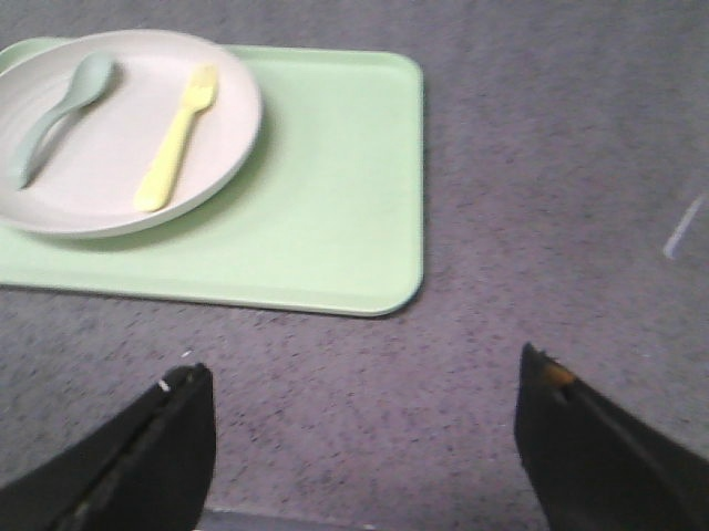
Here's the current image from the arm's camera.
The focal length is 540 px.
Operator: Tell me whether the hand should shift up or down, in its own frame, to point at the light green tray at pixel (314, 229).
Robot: down
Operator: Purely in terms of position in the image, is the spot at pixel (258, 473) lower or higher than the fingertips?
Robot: lower
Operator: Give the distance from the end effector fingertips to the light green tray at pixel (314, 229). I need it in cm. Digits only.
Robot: 26.8
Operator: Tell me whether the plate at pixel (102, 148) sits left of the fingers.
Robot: yes
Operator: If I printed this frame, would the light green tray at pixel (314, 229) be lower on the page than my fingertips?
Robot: no
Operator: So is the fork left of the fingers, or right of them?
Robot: left
